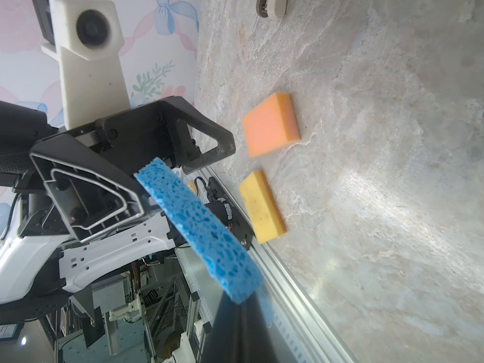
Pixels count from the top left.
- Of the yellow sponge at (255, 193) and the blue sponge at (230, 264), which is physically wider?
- The yellow sponge
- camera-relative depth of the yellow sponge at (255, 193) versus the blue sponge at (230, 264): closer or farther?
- Farther
